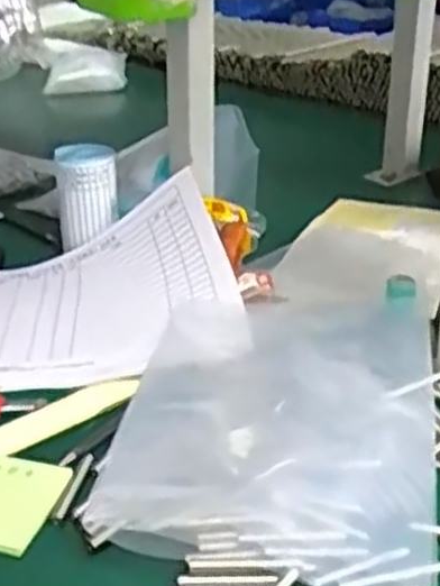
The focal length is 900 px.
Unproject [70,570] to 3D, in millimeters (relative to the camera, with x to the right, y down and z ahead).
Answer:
(-81, 149, 495)

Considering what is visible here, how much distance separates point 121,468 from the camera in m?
0.532

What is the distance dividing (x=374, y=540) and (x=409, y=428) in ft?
0.351

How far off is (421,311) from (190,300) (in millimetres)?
181

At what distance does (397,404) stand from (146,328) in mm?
201

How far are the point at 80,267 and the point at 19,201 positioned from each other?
0.238 meters

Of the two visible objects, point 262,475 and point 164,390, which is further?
point 164,390

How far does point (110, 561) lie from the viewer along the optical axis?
1.620 ft

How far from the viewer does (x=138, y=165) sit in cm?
86.4

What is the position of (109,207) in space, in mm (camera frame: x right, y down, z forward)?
(-103, -80, 834)

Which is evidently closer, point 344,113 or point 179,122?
point 179,122

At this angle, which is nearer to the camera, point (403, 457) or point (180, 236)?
point (403, 457)

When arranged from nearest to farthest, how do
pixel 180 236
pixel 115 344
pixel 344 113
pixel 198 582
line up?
pixel 198 582
pixel 115 344
pixel 180 236
pixel 344 113

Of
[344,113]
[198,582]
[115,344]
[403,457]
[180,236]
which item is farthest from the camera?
[344,113]

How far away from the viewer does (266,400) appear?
594 mm

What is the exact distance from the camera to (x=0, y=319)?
2.473 feet

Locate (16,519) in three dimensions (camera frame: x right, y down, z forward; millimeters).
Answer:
(-117, 129, 524)

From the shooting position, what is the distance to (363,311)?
2.300 ft

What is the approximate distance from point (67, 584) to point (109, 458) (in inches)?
3.21

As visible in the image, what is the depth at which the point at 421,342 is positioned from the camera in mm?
644

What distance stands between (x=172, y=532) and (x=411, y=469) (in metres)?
0.153

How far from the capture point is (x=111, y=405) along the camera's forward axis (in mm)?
635

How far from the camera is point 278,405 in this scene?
587mm
